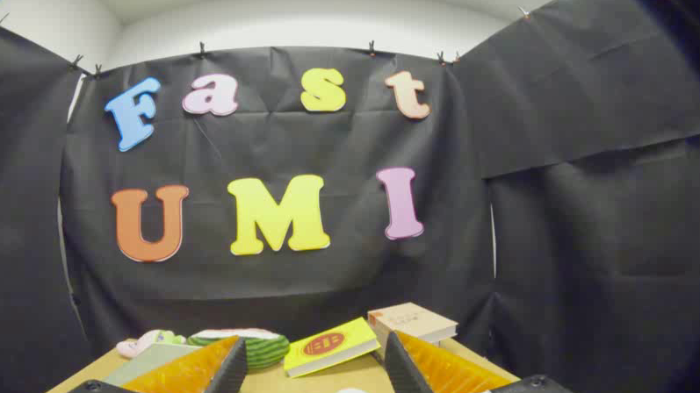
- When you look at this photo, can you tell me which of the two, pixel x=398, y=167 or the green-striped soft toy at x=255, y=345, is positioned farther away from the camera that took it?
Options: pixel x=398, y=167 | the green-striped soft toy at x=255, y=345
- pixel x=398, y=167
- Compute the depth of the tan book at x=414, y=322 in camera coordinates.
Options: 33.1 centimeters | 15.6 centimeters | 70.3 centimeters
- 70.3 centimeters
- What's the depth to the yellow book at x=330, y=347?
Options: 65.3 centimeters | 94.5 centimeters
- 65.3 centimeters
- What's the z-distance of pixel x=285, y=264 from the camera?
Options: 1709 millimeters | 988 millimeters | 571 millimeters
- 988 millimeters
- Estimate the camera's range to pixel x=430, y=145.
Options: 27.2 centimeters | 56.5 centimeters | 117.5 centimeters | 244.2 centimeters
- 117.5 centimeters
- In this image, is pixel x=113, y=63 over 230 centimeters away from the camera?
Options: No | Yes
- No
